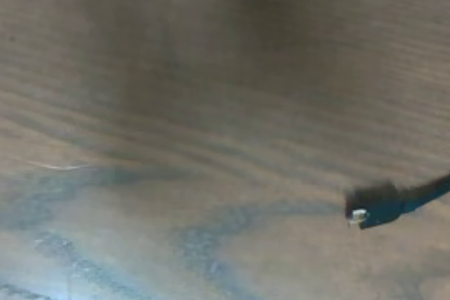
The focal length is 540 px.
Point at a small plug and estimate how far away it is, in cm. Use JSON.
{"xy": [374, 204], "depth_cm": 28.2}
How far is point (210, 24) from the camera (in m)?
0.29
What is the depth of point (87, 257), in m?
0.28
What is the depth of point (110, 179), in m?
0.28
